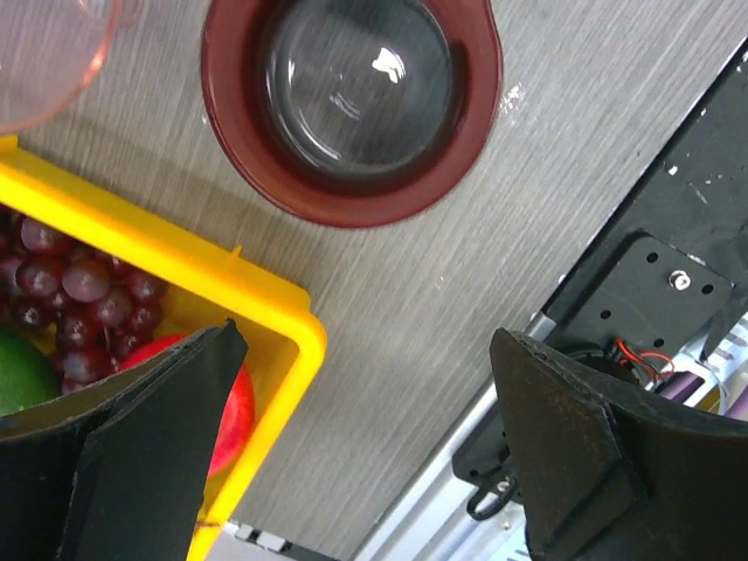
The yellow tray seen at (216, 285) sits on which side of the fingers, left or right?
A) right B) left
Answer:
B
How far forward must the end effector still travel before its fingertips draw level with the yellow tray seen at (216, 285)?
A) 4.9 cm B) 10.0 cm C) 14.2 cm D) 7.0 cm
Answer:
A
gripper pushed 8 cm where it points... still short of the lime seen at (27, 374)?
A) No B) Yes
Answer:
A
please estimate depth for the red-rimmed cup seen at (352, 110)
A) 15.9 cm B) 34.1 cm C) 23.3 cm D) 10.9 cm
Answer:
C
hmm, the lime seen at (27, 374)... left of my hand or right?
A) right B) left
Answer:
B
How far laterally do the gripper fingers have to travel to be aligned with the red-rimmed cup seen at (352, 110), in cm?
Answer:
left by 0.7 cm
